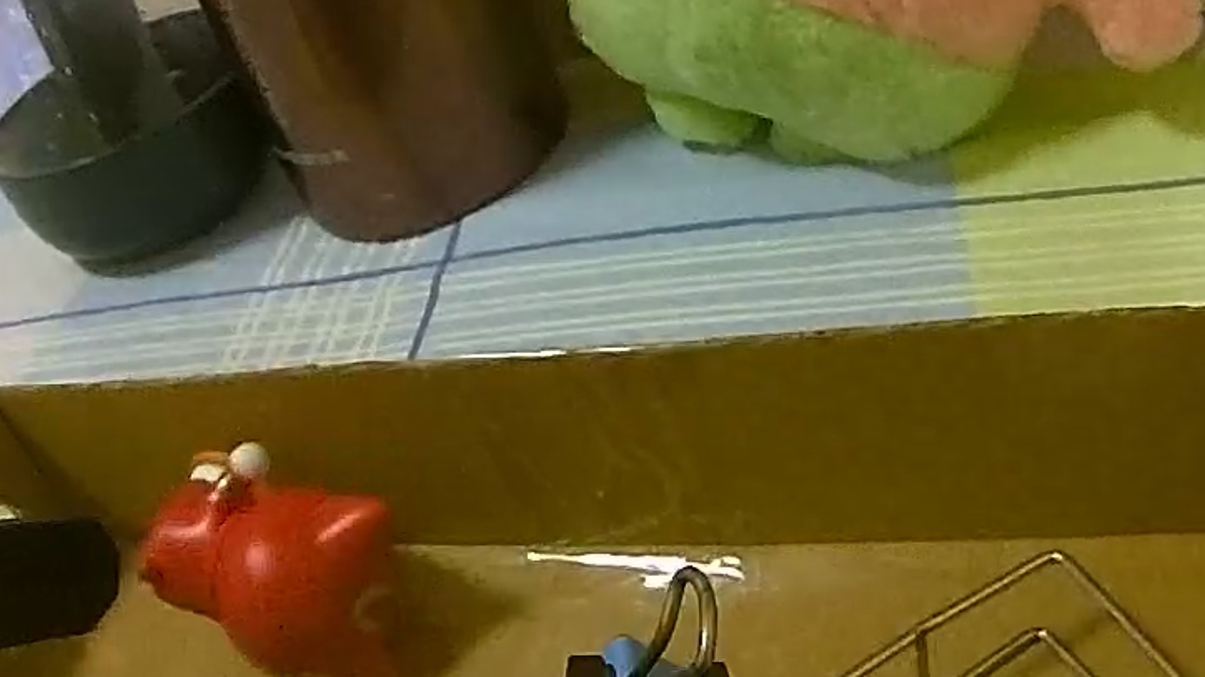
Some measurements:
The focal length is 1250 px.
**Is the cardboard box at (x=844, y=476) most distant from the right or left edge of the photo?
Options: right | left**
left

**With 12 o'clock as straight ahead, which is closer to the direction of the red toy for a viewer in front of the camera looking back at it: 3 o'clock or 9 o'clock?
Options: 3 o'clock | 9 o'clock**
3 o'clock

